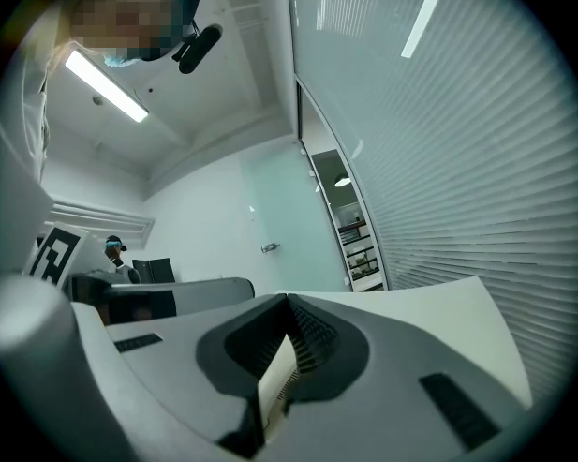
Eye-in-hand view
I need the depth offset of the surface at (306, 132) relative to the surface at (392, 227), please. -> That's about 1.3 m.
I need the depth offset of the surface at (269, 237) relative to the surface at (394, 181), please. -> That's about 1.2 m.
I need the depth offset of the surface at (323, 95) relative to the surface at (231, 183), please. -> That's about -1.1 m.
